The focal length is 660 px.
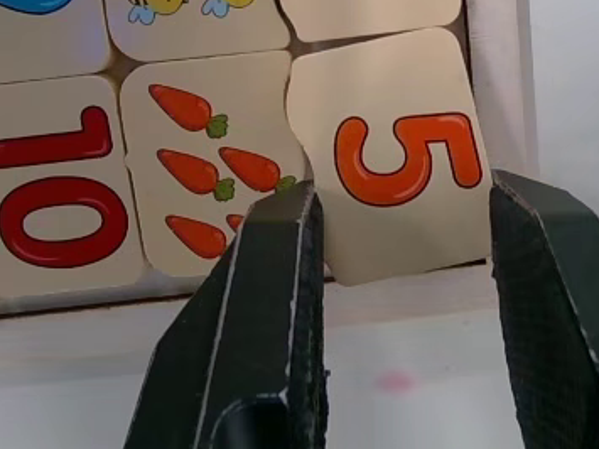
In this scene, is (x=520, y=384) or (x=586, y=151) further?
(x=586, y=151)

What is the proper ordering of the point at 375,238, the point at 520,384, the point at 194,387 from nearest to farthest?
the point at 194,387, the point at 520,384, the point at 375,238

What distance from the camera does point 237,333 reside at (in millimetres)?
68

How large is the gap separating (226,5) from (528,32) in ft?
0.158

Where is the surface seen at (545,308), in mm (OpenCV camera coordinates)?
(28, 9, 74)

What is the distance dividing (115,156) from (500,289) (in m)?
0.064

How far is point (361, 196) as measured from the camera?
10.4cm

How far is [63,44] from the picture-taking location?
0.102 m

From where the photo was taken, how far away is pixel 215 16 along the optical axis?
0.100 meters

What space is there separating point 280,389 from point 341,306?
5.4 centimetres

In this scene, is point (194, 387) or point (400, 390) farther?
point (400, 390)

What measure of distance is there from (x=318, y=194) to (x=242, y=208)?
1.3 centimetres

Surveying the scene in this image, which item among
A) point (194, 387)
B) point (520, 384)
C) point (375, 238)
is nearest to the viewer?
point (194, 387)

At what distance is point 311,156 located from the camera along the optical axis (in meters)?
0.104

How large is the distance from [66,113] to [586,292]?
8.1 centimetres

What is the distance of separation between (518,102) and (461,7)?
0.018 metres

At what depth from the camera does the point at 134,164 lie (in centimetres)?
10.8

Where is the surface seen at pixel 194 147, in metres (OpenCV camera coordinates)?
(-0.017, -0.013, 0.106)

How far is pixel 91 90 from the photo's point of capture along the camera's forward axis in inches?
4.10

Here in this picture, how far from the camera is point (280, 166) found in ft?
0.350

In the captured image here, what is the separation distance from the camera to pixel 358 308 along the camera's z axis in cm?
11.6

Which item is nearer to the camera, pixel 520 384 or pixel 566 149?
pixel 520 384

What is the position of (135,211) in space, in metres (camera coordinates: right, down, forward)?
(-0.027, -0.002, 0.111)
